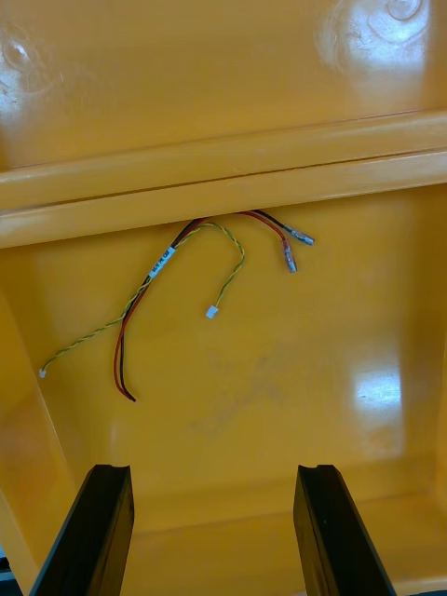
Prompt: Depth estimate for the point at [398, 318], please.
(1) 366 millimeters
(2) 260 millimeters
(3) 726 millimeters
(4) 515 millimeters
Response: (2) 260 millimeters

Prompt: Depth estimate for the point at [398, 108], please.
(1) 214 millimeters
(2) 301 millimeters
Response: (1) 214 millimeters

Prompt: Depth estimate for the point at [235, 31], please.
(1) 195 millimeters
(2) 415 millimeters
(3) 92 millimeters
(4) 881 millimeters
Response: (1) 195 millimeters

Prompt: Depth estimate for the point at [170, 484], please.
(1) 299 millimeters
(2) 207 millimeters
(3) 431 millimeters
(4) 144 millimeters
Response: (1) 299 millimeters

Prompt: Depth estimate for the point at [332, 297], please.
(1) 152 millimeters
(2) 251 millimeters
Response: (2) 251 millimeters

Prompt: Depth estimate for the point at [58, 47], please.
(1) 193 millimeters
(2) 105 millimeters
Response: (1) 193 millimeters

